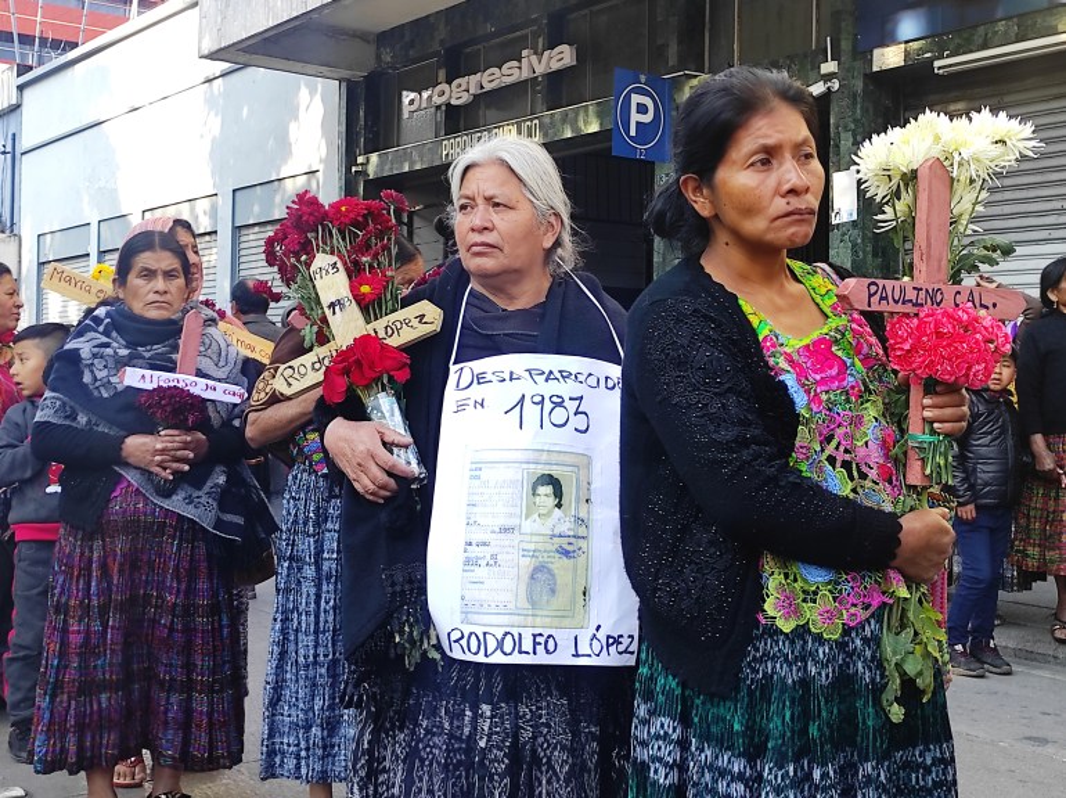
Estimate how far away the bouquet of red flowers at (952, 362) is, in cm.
202.3
